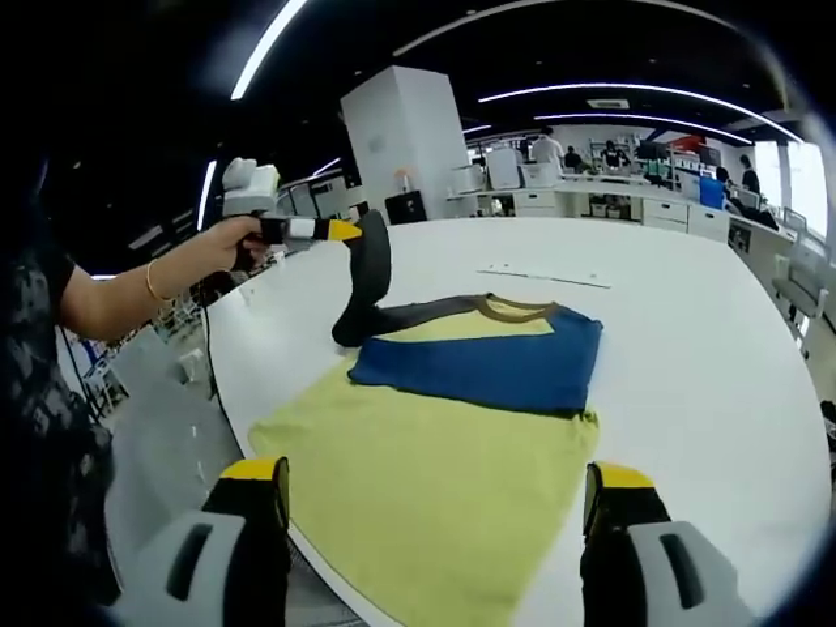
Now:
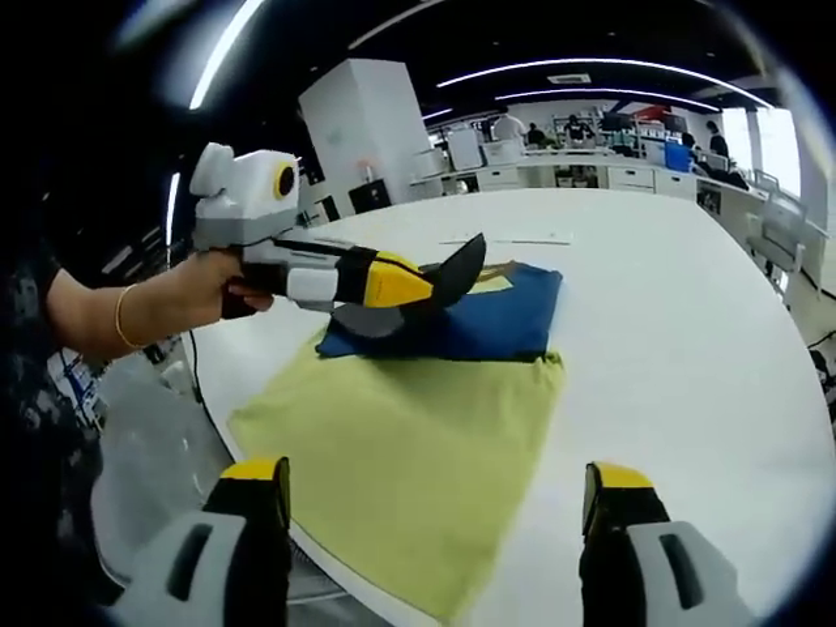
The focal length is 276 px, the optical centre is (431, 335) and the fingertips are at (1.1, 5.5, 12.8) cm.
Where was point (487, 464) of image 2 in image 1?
[515, 517]
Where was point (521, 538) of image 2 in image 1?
[543, 591]
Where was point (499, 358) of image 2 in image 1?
[536, 411]
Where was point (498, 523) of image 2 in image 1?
[520, 574]
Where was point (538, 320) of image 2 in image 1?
[578, 373]
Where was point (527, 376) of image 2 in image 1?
[562, 433]
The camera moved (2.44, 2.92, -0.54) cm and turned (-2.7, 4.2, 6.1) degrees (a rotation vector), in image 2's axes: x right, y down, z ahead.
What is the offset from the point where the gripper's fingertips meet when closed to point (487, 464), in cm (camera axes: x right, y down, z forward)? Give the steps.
Match in image 1: (515, 517)
Lens distortion: too large to triangulate
Depth by eye ≈ 18.9 cm
Right of the camera ≈ 4.2 cm
Down from the camera ≈ 9.7 cm
Offset = (right, down, depth) - fingertips = (4.2, 9.7, 18.9) - (1.1, 5.5, 12.8) = (3.1, 4.2, 6.1) cm
Between the fingers? no
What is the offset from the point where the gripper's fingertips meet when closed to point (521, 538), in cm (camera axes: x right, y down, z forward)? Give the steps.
Match in image 1: (543, 591)
Lens distortion: too large to triangulate
Depth by eye ≈ 13.6 cm
Right of the camera ≈ 5.8 cm
Down from the camera ≈ 13.2 cm
Offset = (right, down, depth) - fingertips = (5.8, 13.2, 13.6) - (1.1, 5.5, 12.8) = (4.7, 7.7, 0.8) cm
Between the fingers? no
